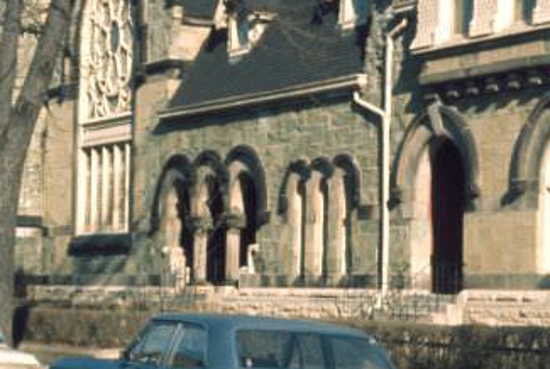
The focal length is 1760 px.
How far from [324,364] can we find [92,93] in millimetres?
35830

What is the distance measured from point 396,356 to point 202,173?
17.0m

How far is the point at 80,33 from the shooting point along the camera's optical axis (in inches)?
2014

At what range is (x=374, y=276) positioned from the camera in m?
35.0

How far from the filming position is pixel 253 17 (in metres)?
42.5

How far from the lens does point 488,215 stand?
3170cm

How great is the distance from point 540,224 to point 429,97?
4.28 metres

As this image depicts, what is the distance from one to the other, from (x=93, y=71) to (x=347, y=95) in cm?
1527

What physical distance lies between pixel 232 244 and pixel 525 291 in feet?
39.0

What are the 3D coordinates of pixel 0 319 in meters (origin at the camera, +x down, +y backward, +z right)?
(2.09, -27.85, -4.27)

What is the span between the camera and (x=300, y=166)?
38.6 m

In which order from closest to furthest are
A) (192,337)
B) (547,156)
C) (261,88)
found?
(192,337)
(547,156)
(261,88)

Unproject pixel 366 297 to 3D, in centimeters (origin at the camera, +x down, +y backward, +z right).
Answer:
(218, -3420, 177)

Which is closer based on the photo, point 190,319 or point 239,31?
point 190,319

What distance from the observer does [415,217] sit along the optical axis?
34.2m

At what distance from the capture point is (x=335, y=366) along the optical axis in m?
15.3

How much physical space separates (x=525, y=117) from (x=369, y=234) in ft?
18.3

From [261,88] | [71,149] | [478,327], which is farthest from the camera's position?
[71,149]

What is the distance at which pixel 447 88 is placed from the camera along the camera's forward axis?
32.9 meters

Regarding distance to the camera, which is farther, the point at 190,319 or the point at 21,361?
the point at 21,361

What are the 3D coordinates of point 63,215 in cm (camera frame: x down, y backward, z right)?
(89, -5129, -610)

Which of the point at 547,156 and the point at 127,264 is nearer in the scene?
the point at 547,156

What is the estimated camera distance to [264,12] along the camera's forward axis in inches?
1648
